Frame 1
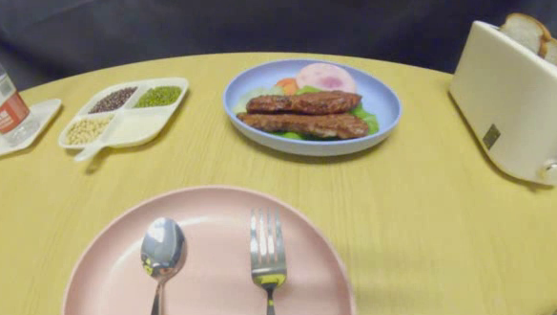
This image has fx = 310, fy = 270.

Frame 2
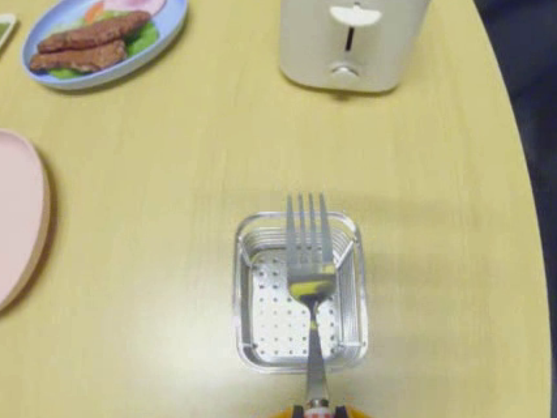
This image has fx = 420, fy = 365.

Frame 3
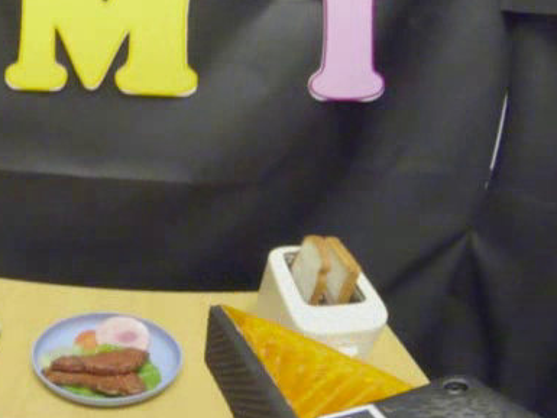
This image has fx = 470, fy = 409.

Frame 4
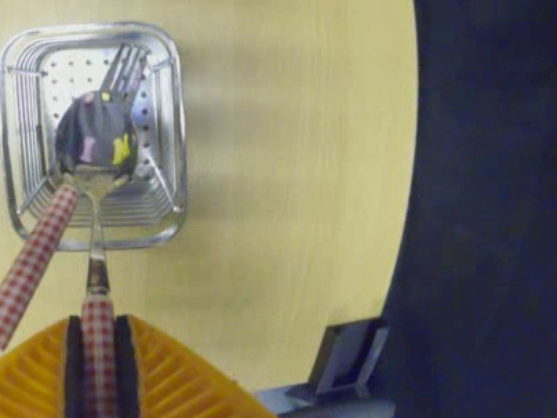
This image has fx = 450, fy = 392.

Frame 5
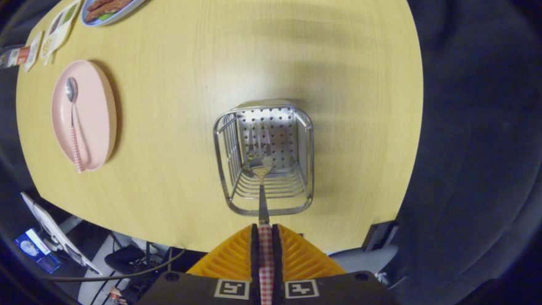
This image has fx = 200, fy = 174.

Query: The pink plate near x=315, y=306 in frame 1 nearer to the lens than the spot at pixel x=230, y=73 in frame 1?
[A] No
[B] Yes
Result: B
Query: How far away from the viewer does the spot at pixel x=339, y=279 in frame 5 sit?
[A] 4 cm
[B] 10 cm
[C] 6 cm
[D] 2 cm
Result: C
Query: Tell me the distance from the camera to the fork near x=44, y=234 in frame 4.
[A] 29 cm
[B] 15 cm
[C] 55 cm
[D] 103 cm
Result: B
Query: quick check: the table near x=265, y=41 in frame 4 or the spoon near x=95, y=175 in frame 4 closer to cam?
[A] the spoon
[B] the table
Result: A
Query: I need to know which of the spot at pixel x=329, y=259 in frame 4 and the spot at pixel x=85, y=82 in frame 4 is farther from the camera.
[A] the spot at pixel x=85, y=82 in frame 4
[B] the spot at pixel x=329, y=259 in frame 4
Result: B
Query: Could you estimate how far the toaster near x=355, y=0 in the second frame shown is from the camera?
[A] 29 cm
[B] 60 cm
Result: A
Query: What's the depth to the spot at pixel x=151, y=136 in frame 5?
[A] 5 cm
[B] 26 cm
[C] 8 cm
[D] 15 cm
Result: B
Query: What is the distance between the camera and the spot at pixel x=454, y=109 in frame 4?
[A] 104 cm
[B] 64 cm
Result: B
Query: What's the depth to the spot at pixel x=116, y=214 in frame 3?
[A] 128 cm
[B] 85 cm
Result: B
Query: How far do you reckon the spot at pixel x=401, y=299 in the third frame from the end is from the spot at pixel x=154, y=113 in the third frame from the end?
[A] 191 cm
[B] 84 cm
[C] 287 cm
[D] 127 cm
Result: B
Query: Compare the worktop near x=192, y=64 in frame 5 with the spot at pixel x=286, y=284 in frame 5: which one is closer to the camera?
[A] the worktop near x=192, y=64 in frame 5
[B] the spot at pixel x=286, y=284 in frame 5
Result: B
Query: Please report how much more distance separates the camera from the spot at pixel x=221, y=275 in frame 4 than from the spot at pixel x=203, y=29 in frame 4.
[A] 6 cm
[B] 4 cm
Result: A
